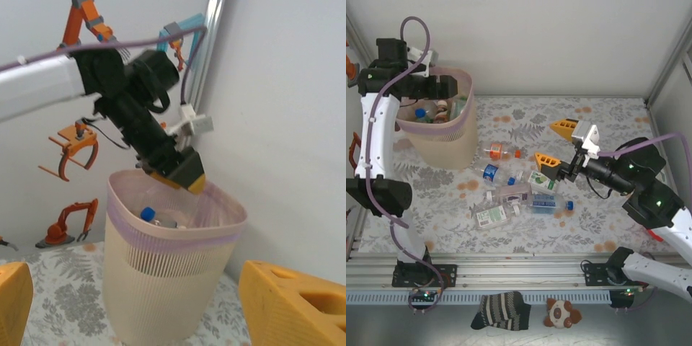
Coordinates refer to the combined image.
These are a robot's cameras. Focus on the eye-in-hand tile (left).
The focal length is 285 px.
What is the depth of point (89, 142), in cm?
81.0
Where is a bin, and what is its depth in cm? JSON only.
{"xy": [169, 281], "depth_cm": 50.2}
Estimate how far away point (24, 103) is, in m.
0.351
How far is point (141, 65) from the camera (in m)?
0.414
